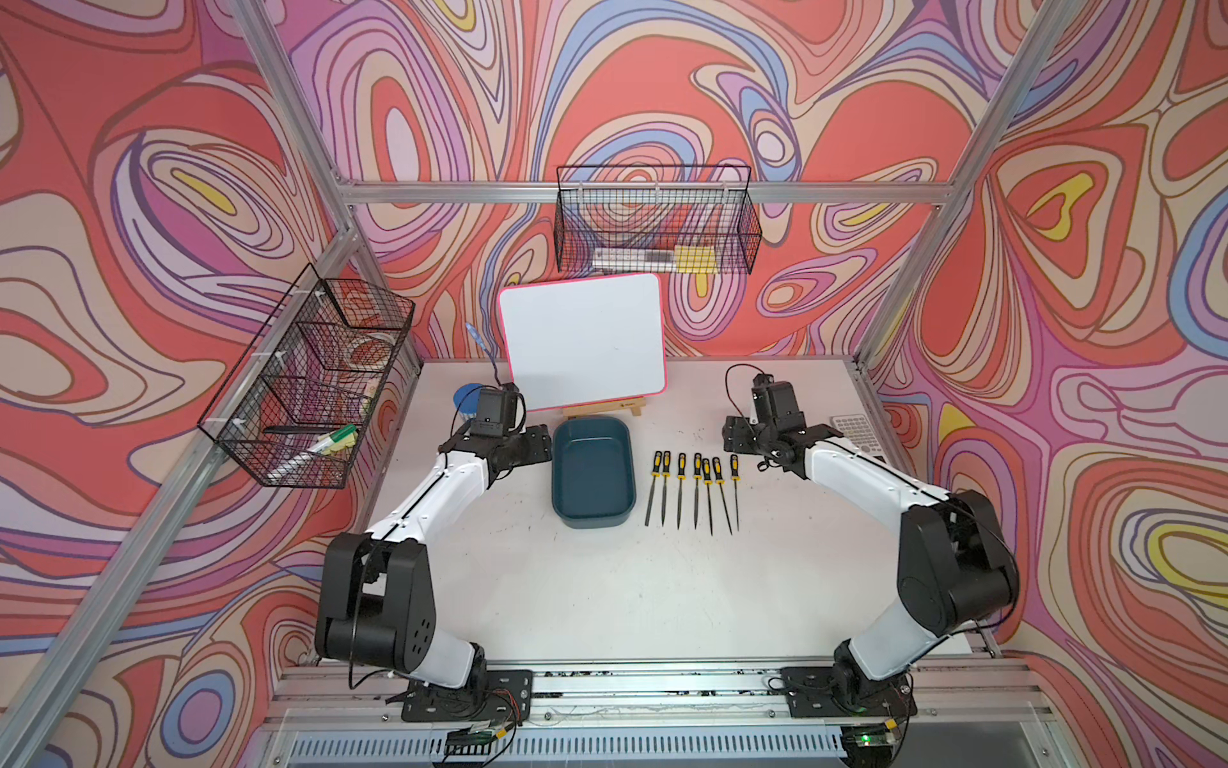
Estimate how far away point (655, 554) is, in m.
0.900
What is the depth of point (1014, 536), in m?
0.792
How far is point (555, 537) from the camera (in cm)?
92.3
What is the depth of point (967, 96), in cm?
80.1
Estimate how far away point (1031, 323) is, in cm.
75.2
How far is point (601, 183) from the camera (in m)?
0.920
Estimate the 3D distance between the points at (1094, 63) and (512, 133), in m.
0.882
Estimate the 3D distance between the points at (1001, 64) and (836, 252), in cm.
37.7
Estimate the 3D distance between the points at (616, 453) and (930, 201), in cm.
80.3
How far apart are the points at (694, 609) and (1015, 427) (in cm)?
62.4
